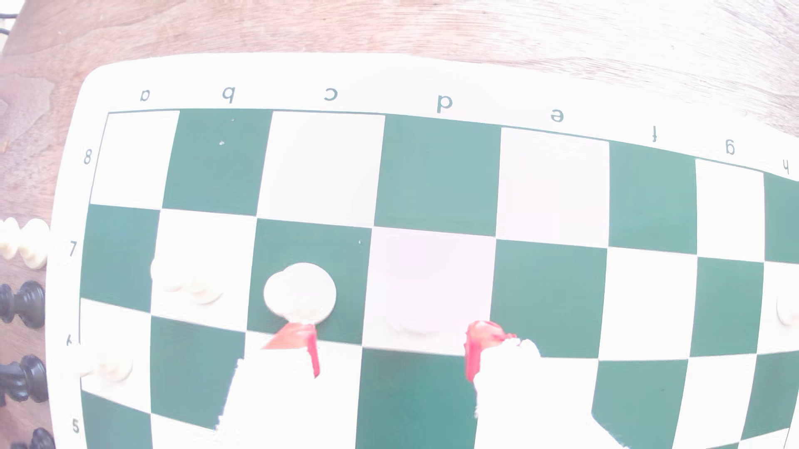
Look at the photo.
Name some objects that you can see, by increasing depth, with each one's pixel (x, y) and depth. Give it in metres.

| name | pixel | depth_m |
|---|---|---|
| white chess piece | [176, 277] | 0.132 |
| black chess piece | [28, 302] | 0.142 |
| white chess piece | [301, 292] | 0.142 |
| white chess piece | [115, 365] | 0.143 |
| white chess piece | [31, 242] | 0.144 |
| green white chessboard | [647, 247] | 0.157 |

